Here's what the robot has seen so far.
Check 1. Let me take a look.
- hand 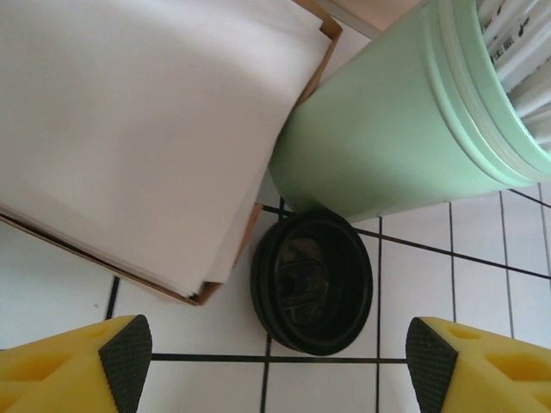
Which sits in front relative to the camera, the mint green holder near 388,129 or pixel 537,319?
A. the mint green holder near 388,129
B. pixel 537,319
A
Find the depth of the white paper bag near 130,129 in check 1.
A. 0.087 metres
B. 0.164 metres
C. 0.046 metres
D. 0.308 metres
B
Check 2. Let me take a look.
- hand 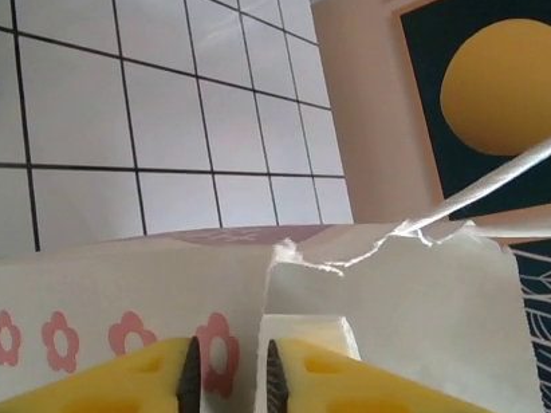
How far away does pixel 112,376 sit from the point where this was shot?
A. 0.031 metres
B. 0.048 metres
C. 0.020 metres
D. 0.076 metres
D
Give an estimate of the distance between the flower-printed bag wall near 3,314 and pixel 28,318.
0.013 metres
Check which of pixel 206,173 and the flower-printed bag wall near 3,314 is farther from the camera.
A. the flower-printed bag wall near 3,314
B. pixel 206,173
B
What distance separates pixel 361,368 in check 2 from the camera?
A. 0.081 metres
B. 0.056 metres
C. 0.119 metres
A
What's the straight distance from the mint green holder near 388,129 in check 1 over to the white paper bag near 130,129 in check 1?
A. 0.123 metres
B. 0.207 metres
A
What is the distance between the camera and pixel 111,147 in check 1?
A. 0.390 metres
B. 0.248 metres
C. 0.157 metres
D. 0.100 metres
C
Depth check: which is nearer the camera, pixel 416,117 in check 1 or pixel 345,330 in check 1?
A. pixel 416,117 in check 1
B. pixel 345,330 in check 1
A
